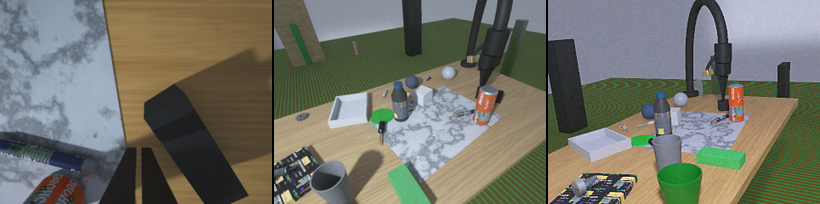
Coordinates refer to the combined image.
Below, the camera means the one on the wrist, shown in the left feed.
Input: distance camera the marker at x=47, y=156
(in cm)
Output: 16.0 cm
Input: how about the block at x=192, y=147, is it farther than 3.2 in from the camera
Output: yes
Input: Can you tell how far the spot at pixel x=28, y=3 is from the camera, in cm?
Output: 13.6 cm
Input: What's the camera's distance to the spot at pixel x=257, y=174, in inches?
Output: 6.6 in
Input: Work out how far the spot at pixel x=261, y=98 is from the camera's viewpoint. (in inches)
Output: 5.7 in
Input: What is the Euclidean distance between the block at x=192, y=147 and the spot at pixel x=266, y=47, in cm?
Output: 10.6 cm
